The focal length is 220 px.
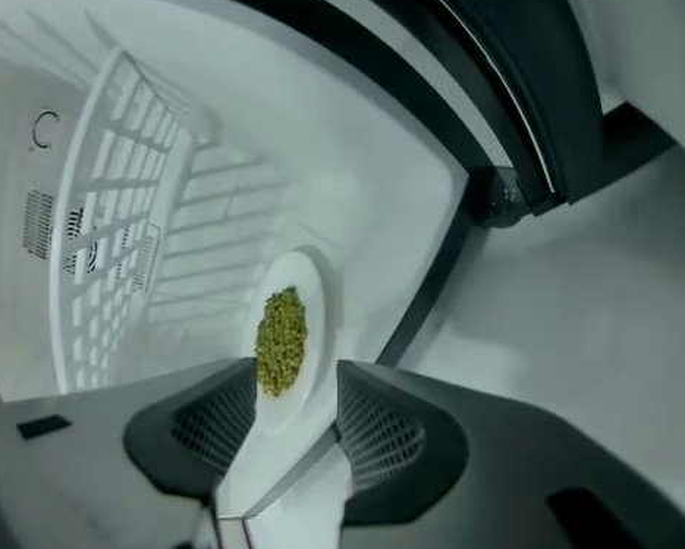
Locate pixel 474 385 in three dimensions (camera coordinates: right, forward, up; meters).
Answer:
(0.082, 0.124, -0.067)

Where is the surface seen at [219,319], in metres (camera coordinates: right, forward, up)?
(-0.173, 0.283, -0.068)

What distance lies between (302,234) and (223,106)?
13.4cm

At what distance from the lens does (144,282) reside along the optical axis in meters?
0.215

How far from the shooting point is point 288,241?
0.806 feet

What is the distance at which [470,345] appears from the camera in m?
0.134

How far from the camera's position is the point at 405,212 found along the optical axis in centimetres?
11.8

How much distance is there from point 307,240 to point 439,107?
0.152 m

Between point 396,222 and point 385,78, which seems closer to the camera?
point 385,78

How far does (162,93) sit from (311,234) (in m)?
0.162

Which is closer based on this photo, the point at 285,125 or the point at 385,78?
the point at 385,78

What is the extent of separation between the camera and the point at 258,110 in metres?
0.095

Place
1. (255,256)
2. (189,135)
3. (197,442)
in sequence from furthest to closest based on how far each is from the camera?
(255,256)
(189,135)
(197,442)

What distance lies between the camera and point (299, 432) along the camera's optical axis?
0.469ft

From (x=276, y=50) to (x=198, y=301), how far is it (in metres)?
0.298

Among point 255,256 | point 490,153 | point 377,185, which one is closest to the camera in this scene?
point 490,153

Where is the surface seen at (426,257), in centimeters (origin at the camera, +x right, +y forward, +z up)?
(4.3, 11.2, 0.8)

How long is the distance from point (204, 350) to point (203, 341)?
0.016 metres

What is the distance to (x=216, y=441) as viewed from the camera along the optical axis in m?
0.068

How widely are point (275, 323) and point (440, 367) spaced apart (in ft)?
0.428

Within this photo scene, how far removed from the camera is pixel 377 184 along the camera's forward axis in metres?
0.132

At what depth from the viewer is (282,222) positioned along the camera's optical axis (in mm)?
268

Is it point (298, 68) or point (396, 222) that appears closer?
point (298, 68)
